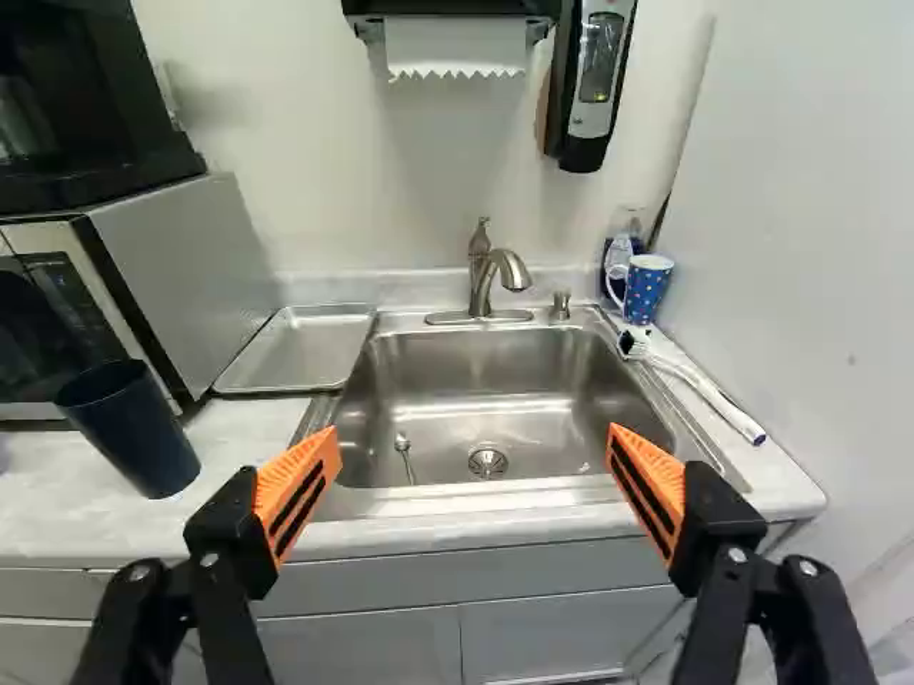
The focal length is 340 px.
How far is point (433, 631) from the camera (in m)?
0.532
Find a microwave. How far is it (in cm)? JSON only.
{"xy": [187, 271], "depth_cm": 53.3}
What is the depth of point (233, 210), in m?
0.655
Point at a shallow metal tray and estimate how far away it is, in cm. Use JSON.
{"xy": [300, 350], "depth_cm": 71.4}
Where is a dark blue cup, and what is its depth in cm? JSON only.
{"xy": [130, 427], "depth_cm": 37.9}
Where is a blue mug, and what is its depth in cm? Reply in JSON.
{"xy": [649, 290], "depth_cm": 74.2}
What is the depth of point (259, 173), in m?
0.719
